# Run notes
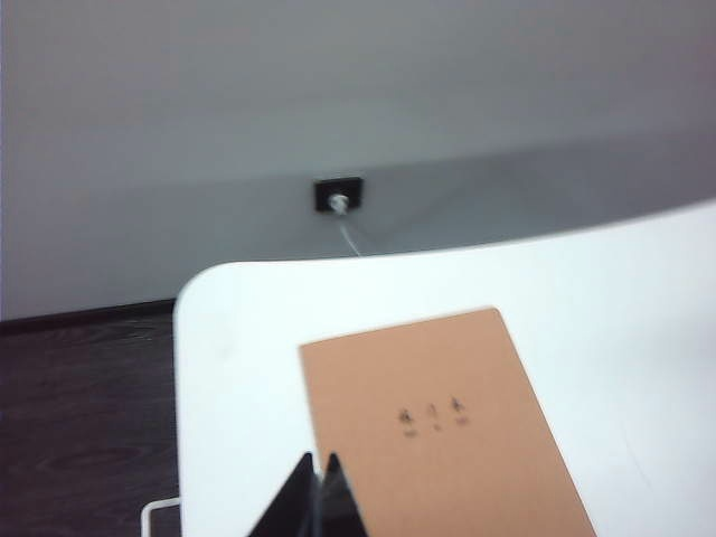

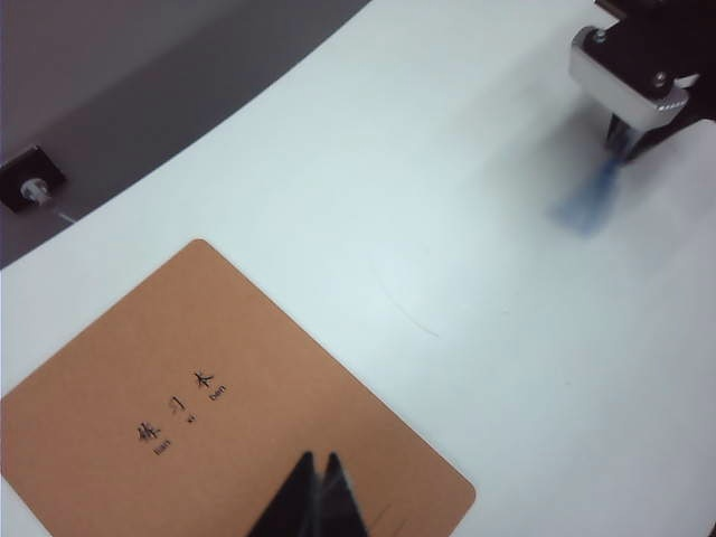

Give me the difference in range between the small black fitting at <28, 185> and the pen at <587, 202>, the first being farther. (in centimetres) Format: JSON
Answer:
{"result_cm": 33.0}
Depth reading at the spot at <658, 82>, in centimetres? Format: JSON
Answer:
{"result_cm": 28.1}
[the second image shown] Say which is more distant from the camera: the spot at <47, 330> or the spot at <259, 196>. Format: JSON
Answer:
{"result": "spot at <259, 196>"}
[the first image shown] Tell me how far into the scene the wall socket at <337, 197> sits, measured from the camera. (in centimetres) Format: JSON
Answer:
{"result_cm": 92.4}
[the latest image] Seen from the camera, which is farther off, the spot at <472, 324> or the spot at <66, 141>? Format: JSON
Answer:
{"result": "spot at <66, 141>"}
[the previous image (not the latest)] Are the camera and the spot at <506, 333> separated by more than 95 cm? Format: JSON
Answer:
{"result": false}
